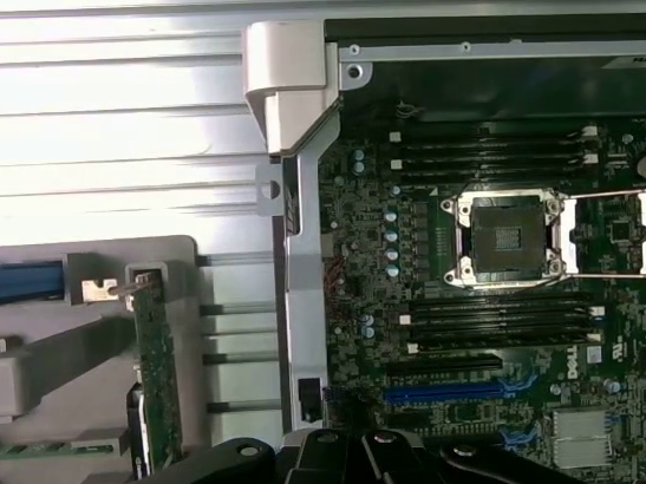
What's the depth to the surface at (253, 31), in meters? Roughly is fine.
0.21 m
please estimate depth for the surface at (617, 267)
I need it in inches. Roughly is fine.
14 in
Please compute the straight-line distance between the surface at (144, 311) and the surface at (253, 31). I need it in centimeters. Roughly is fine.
18 cm
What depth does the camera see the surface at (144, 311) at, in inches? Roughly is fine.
12 in
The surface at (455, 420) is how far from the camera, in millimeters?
357 mm
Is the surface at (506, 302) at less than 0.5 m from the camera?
yes
